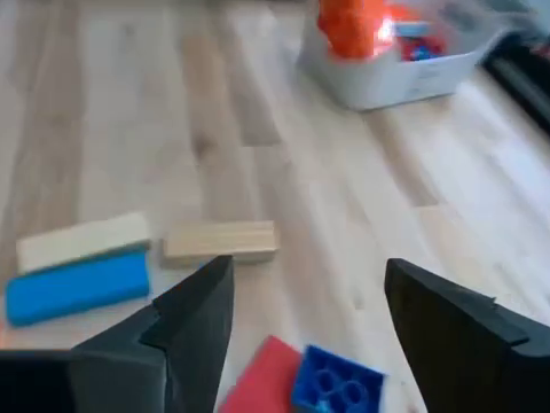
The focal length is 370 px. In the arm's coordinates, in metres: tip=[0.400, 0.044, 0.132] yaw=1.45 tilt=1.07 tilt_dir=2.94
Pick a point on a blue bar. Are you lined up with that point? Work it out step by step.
Blue bar: at (78, 286)
Where the gripper would land if it went straight down: (265, 386)
Gap right in the image ~ -0.112 m
Gap up in the image ~ 0.049 m
Image right, in the arm's axes = (cos(yaw), sin(yaw)) = (cos(1.45), sin(1.45)) = (0.121, 0.993)
Image up, in the arm's axes = (-sin(yaw), cos(yaw)) = (-0.993, 0.121)
Move = gap right * image right + gap up * image up = -0.112 * (0.121, 0.993) + 0.049 * (-0.993, 0.121) = (-0.062, -0.105) m
New position = tip + move = (0.400, 0.044) + (-0.062, -0.105) = (0.338, -0.061) m
Length of the move = sqrt((-0.062)**2 + (-0.105)**2) = 0.122 m
Lined up (within 0.02 m)? 0.122 >= 0.02, so no
